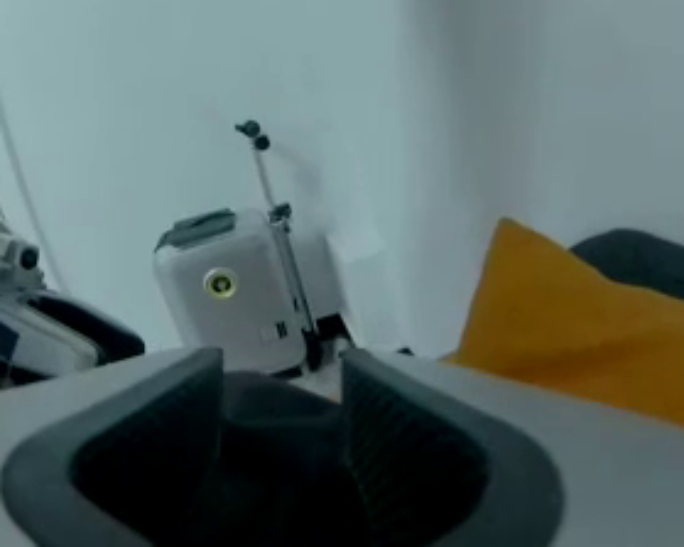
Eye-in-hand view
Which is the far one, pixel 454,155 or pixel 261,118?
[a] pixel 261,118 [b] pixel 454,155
a
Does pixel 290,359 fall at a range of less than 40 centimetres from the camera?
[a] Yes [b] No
b
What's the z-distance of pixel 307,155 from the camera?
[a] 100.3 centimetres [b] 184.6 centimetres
a
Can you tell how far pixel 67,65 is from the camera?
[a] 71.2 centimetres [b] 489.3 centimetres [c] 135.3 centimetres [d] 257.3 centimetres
a
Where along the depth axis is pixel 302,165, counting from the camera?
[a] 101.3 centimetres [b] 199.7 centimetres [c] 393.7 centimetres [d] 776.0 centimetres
a
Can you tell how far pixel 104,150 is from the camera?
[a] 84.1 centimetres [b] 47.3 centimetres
a
